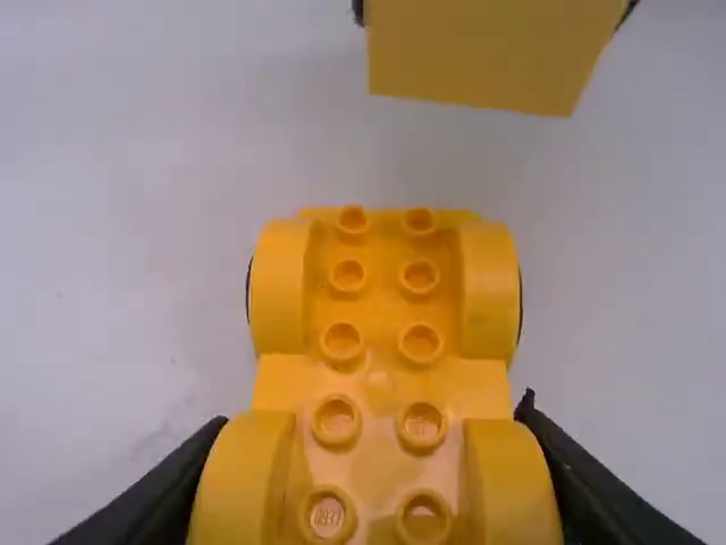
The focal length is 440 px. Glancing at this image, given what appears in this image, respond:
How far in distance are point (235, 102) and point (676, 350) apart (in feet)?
0.565

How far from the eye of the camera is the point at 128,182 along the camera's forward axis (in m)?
0.153

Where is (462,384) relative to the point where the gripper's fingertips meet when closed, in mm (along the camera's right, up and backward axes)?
(17, 14, 10)

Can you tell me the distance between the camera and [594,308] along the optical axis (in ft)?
0.396

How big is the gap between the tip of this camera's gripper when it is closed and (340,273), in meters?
0.036

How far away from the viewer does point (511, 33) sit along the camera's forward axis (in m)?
0.068

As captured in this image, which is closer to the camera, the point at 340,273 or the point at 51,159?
the point at 340,273

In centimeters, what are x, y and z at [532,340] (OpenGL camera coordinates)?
(4.2, -1.7, -11.6)

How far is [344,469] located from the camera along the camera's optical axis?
0.253 ft

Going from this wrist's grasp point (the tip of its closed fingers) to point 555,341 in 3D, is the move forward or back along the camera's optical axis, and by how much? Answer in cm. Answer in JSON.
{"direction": "forward", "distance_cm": 2.1}

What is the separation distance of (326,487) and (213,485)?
1.8cm

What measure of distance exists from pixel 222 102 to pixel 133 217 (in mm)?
63

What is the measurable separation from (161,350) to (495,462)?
90mm

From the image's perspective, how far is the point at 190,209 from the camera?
0.145m

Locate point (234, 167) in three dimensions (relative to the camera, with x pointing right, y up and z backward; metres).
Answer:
(-0.049, 0.038, -0.155)

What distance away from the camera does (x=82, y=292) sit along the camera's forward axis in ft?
0.421

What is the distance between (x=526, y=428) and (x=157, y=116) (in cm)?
17.2

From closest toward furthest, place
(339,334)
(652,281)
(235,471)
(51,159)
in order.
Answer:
1. (235,471)
2. (339,334)
3. (652,281)
4. (51,159)

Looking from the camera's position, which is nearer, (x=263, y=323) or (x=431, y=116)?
(x=263, y=323)

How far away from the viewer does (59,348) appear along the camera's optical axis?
0.119 m

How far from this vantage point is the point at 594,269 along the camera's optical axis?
0.128m

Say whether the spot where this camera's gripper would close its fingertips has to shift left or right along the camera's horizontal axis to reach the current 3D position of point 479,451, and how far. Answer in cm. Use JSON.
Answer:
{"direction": "right", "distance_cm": 1.7}

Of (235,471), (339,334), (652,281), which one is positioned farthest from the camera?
(652,281)

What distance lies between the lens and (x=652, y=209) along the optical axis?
0.458ft

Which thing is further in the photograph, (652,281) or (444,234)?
(652,281)

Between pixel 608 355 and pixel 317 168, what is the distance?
0.107 meters

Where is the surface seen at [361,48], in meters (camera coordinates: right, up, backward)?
(-0.005, 0.102, -0.196)
